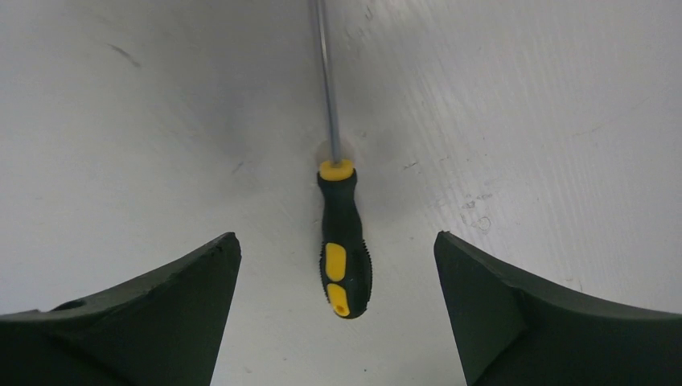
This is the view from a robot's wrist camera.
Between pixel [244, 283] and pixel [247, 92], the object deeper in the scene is pixel [244, 283].
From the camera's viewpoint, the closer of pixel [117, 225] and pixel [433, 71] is pixel [433, 71].
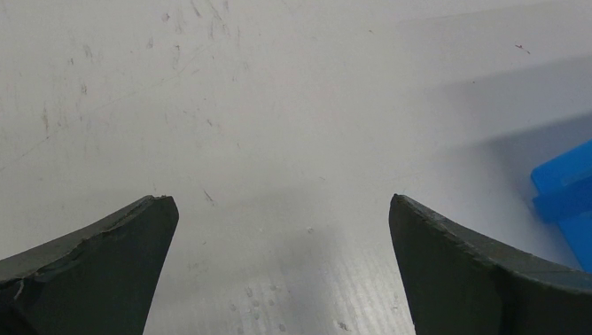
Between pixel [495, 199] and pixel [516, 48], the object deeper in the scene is pixel [516, 48].
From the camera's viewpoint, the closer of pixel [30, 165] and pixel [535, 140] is pixel [30, 165].
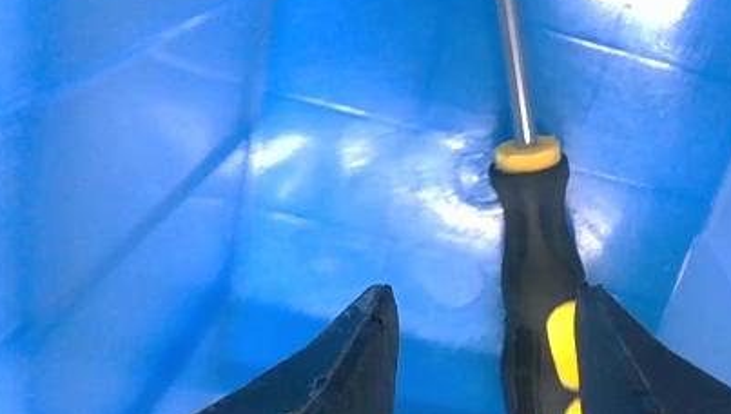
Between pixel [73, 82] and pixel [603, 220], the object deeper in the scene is pixel [603, 220].
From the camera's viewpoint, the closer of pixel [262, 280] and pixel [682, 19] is pixel [682, 19].
